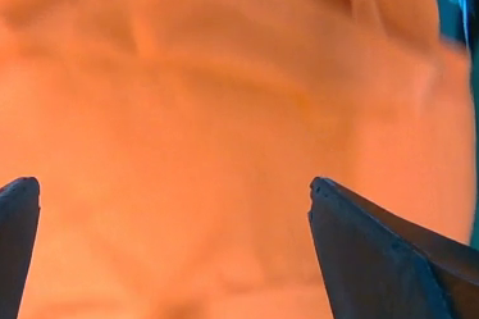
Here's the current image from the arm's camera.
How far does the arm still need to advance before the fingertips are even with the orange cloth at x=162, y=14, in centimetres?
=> 10.0
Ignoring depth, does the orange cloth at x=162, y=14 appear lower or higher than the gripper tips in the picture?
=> higher
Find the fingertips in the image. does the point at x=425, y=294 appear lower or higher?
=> lower
